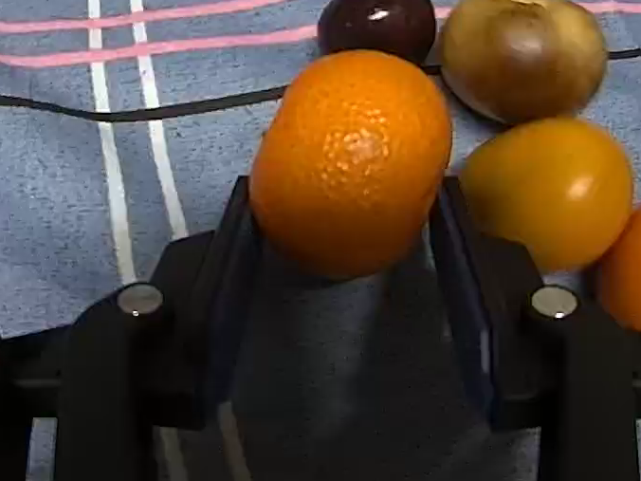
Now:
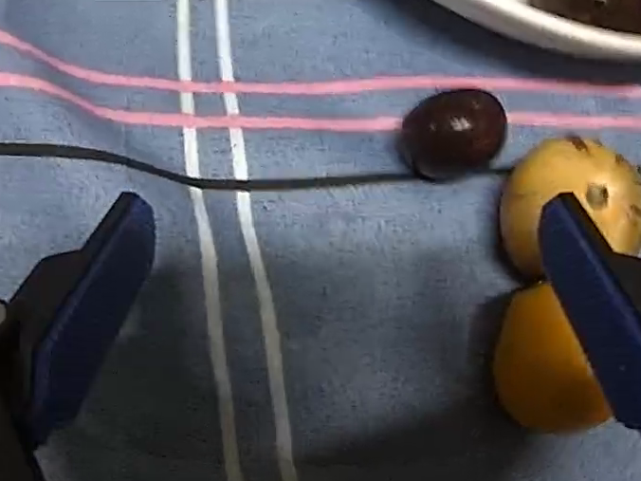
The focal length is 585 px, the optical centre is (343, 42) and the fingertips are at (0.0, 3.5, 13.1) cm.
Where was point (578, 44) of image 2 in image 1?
out of view
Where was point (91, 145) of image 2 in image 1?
out of view
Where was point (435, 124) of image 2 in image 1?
[352, 21]
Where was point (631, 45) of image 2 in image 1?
out of view
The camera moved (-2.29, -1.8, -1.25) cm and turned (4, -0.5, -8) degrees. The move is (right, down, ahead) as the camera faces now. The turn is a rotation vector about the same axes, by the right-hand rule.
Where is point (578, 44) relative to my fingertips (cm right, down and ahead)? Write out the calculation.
Same point in image 1: out of view, so can't triangulate
Estimated depth ≈ 17.7 cm
Right of the camera ≈ 7.6 cm
Down from the camera ≈ 0.0 cm
From the fingertips = (right, down, depth) - fingertips = (7.6, 0.0, 17.7) - (0.0, 3.5, 13.1) = (7.6, -3.5, 4.6) cm
Between the fingers? no
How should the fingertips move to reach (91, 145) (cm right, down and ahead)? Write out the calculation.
Same point in image 1: out of view, so can't triangulate
Estimated depth ≈ 14.6 cm
Right of the camera ≈ -6.8 cm
Down from the camera ≈ 2.8 cm
From the fingertips = (right, down, depth) - fingertips = (-6.8, 2.8, 14.6) - (0.0, 3.5, 13.1) = (-6.8, -0.7, 1.5) cm
Between the fingers? no
